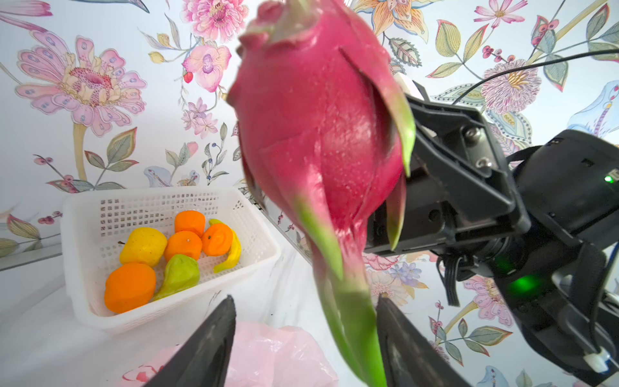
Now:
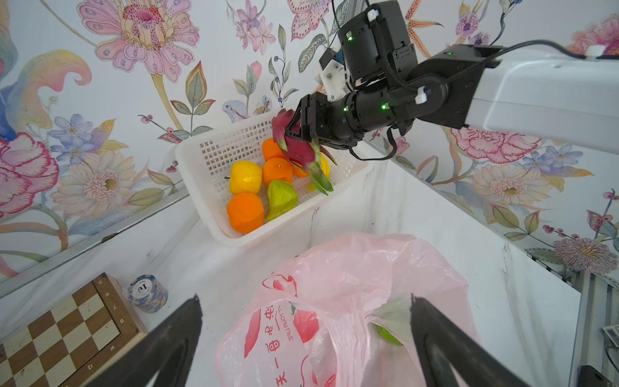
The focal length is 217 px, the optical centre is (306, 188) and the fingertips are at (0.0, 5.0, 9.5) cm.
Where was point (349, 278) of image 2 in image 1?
[230, 372]
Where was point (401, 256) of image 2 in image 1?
[285, 347]
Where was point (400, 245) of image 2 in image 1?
[285, 336]
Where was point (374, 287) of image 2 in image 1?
[254, 383]
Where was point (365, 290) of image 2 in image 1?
[244, 385]
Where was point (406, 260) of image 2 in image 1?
[289, 352]
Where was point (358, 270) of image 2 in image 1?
[241, 361]
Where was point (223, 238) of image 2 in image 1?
[87, 315]
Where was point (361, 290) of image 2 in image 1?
[241, 385]
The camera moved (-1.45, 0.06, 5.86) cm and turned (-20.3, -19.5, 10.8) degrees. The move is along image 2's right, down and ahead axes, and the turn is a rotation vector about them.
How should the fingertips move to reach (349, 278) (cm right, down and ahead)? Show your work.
In image 1: (230, 372)
Lens distortion: small, but non-square pixels can throw off triangulation
Depth by eye ~ 28.3 cm
Right of the camera ~ 5.6 cm
Down from the camera ~ 11.0 cm
Offset = (right, down, depth) - fingertips = (5.6, 11.0, 28.3) - (0.0, 5.0, 9.5) = (5.6, 6.0, 18.8) cm
Between the fingers? no
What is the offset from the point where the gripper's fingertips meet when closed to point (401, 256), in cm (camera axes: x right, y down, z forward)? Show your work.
In image 1: (285, 347)
Lens distortion: small, but non-square pixels can throw off triangulation
Depth by eye ~ 29.2 cm
Right of the camera ~ 12.8 cm
Down from the camera ~ 8.6 cm
Offset = (right, down, depth) - fingertips = (12.8, 8.6, 29.2) - (0.0, 5.0, 9.5) = (12.8, 3.6, 19.7) cm
Between the fingers? no
